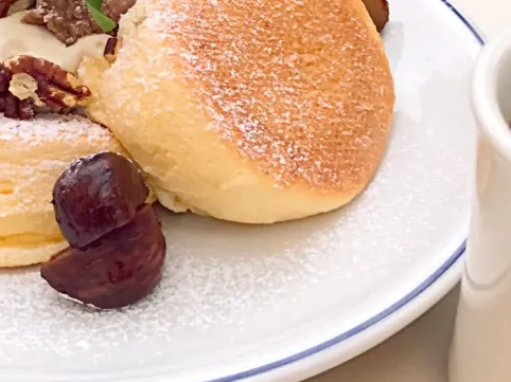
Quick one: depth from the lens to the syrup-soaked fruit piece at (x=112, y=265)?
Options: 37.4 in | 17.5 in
17.5 in
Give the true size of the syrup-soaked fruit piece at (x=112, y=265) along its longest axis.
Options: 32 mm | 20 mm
32 mm
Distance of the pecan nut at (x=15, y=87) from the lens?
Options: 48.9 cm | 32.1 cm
48.9 cm
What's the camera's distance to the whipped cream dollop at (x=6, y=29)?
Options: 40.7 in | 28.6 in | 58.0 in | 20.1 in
20.1 in
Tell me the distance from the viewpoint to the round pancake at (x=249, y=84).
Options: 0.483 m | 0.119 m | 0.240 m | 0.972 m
0.483 m
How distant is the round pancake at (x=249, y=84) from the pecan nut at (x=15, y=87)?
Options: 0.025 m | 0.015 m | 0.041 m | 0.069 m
0.069 m
